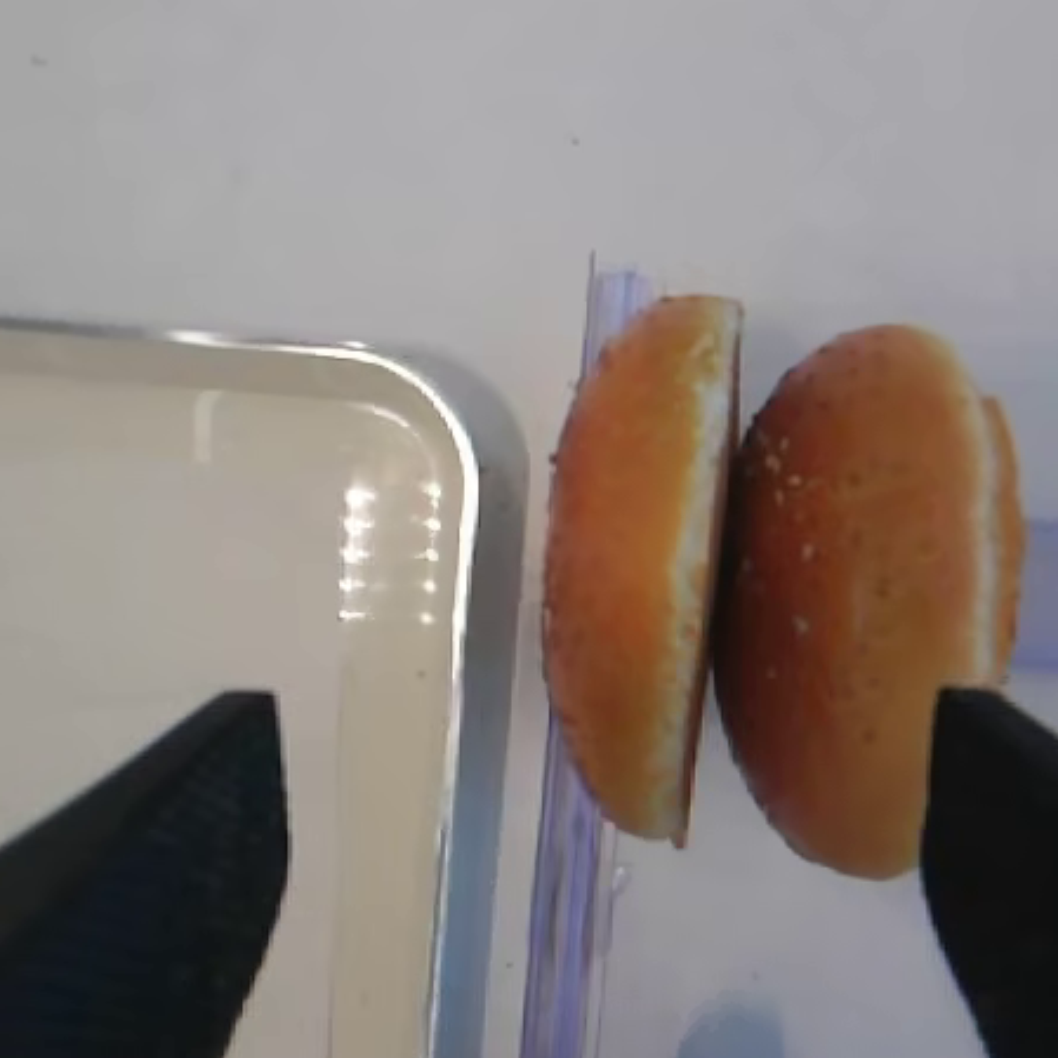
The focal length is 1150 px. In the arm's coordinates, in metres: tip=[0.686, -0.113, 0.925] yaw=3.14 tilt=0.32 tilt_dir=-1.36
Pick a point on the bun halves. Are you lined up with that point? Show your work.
Bun halves: at (799, 587)
Where the gripper would land: (622, 683)
Gap right in the image ≈ 0.026 m
Gap up in the image ≈ 0.013 m
Image right, in the arm's axes = (cos(yaw), sin(yaw)) = (cos(3.14), sin(3.14)) = (-1.000, 0.002)
Image up, in the arm's axes = (-sin(yaw), cos(yaw)) = (-0.002, -1.000)
Move = gap right * image right + gap up * image up = 0.026 * (-1.000, 0.002) + 0.013 * (-0.002, -1.000) = (-0.026, -0.013) m
Target = tip + move = (0.686, -0.113) + (-0.026, -0.013) = (0.660, -0.126) m
Length of the move = sqrt((-0.026)^2 + (-0.013)^2) = 0.029 m
Lined up (within 0.02 m)? 0.029 >= 0.02, so no
